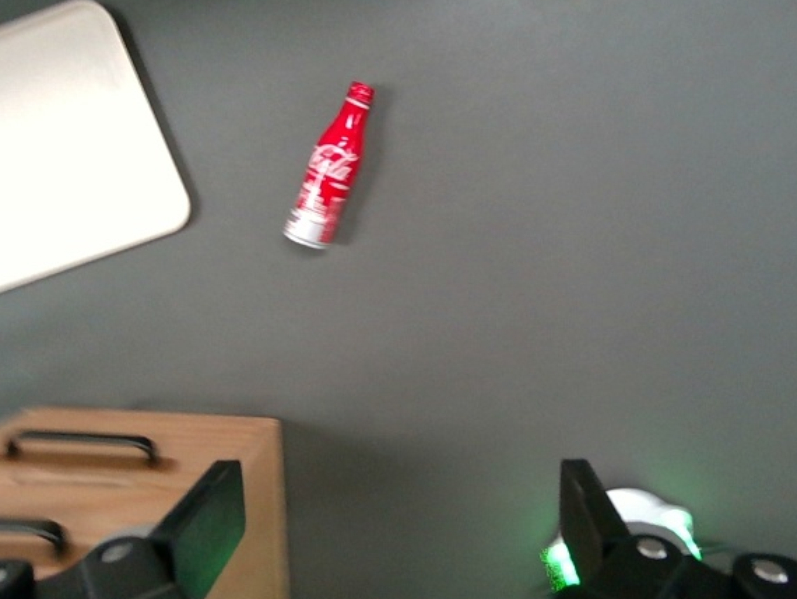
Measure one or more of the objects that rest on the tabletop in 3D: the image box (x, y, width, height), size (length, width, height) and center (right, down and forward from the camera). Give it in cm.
red coca-cola bottle: [284, 81, 91, 168], [18.4, 5.2, 5.2], [-6.8, -14.9, 60.7] cm

